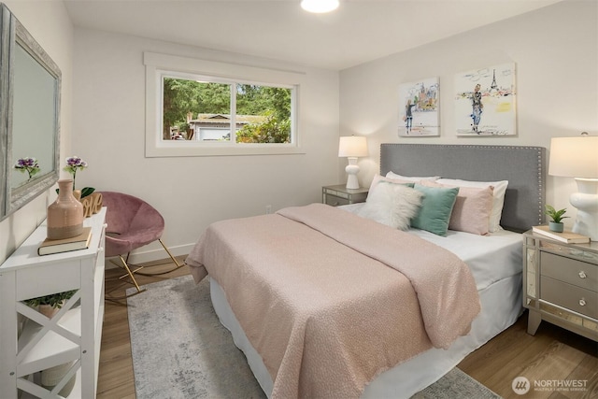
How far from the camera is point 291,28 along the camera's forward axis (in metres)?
2.95

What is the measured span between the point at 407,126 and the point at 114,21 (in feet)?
10.2

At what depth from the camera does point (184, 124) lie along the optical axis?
12.1 feet

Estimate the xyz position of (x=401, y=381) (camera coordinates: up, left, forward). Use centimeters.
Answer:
(-92, -52, 158)

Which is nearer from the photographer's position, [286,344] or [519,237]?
[286,344]

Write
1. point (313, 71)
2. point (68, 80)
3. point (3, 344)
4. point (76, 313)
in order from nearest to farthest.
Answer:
1. point (3, 344)
2. point (76, 313)
3. point (68, 80)
4. point (313, 71)

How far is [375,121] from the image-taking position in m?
4.05

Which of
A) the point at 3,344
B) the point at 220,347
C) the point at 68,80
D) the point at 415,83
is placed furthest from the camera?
the point at 415,83

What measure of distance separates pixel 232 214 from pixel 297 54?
2.11 m

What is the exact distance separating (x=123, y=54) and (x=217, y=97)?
1.04m

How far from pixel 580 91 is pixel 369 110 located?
217 centimetres

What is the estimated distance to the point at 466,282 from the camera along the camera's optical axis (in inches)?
70.4

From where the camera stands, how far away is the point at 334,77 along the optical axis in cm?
457

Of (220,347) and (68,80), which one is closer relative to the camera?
(220,347)

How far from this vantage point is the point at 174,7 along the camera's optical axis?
254cm

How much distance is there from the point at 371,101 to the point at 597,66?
2.22 meters

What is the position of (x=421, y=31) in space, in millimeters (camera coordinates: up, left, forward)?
(1610, -1176, 3002)

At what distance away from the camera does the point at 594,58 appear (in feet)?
7.32

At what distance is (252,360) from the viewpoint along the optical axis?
178 centimetres

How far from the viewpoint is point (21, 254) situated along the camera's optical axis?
4.41 ft

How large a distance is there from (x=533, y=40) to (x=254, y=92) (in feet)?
9.62

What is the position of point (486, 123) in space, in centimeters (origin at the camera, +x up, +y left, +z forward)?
(69, -172, 287)
